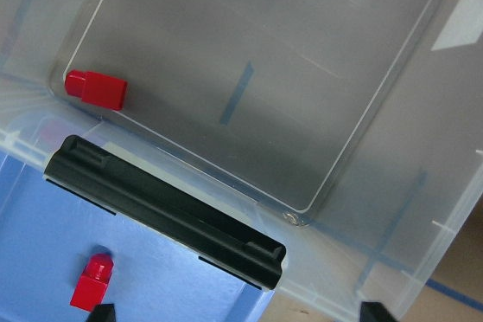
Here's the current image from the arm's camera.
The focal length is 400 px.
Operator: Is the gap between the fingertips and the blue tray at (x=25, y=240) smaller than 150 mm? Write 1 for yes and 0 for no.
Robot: 0
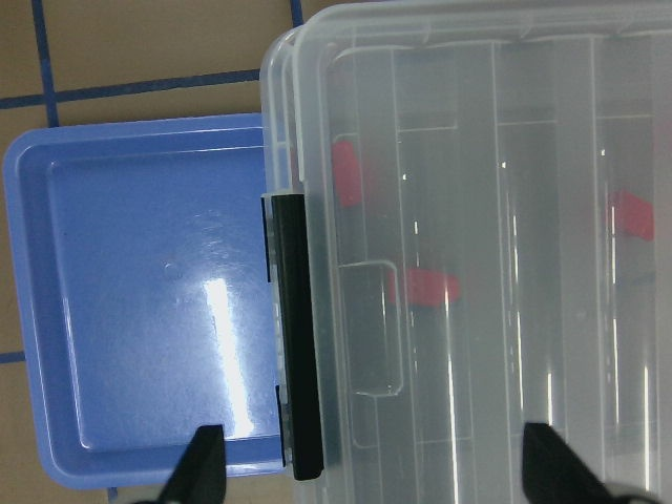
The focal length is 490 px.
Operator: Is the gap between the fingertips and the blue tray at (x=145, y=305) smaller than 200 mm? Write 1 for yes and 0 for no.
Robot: 0
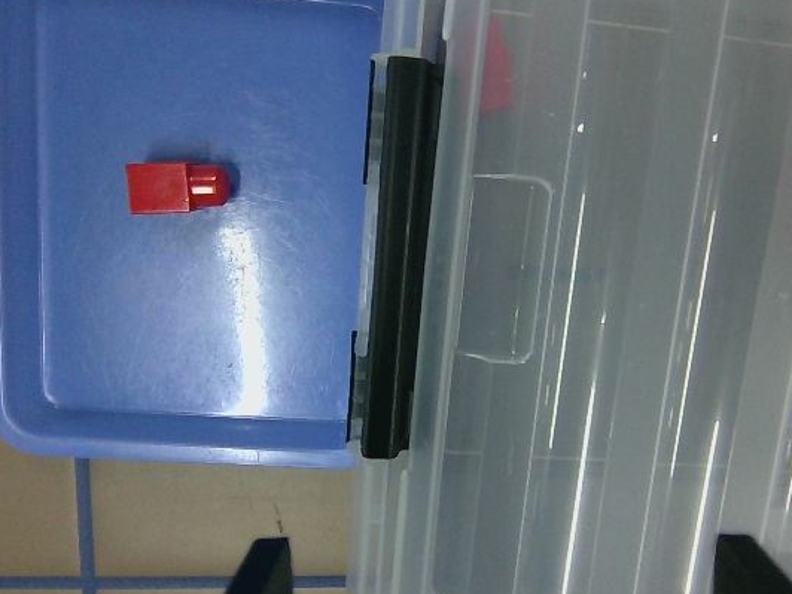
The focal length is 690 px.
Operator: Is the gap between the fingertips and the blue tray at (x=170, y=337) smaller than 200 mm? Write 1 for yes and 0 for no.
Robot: 0
